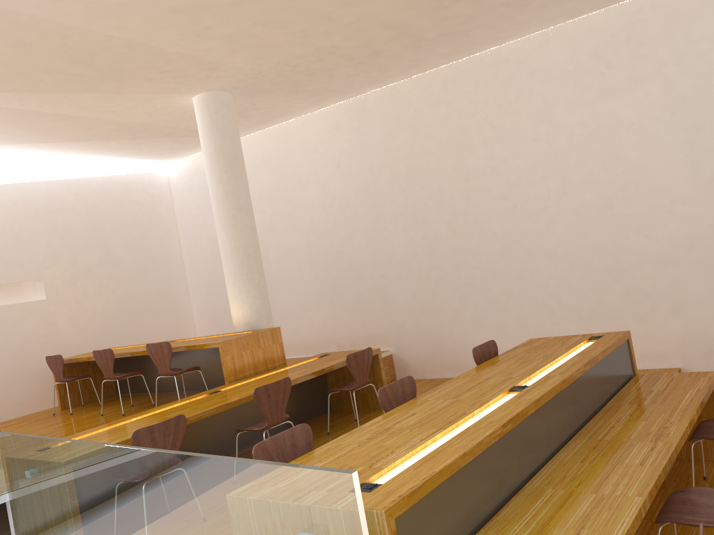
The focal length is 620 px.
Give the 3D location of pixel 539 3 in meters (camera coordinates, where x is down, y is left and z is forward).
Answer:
(-2.31, -1.60, 5.42)

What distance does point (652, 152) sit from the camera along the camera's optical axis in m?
5.59

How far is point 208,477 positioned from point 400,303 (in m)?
5.11

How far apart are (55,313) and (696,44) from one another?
25.6ft

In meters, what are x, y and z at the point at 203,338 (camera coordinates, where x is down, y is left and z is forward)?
(0.74, 1.59, 6.41)

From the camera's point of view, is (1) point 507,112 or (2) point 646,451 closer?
(2) point 646,451

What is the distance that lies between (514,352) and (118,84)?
4.45 meters

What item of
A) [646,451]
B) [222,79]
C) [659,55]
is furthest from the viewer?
[222,79]

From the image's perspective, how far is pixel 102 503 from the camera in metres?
3.07

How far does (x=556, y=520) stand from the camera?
239cm

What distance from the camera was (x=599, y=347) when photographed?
13.4 feet

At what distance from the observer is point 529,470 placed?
289 cm

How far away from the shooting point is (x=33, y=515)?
3734 millimetres

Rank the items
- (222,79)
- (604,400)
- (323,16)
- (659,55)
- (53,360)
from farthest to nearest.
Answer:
(53,360) → (222,79) → (659,55) → (323,16) → (604,400)

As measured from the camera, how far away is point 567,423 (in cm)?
334

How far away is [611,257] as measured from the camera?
589 cm

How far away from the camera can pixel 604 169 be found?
585 cm

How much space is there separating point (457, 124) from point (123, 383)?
522cm

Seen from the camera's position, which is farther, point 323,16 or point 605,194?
point 605,194

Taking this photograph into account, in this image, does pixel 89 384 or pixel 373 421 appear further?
pixel 89 384

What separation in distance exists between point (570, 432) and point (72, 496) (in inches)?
107

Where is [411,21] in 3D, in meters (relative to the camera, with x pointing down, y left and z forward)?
(-2.17, -0.48, 5.47)

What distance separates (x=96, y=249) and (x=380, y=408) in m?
4.93
